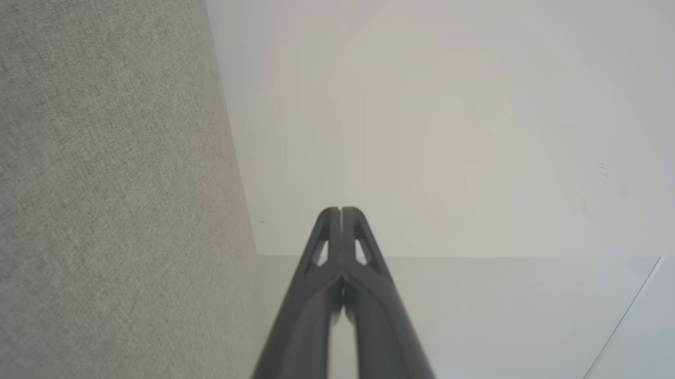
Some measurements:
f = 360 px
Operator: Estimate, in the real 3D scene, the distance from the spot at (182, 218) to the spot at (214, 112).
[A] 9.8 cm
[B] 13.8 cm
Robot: B
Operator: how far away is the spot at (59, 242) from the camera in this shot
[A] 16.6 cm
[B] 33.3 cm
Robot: A
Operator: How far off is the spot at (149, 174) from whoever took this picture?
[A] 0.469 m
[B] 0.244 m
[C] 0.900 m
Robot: B
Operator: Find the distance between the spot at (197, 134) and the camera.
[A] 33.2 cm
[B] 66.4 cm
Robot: A
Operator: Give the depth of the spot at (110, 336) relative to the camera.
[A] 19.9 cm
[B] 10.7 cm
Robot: A
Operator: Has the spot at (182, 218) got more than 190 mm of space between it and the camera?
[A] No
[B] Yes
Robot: B
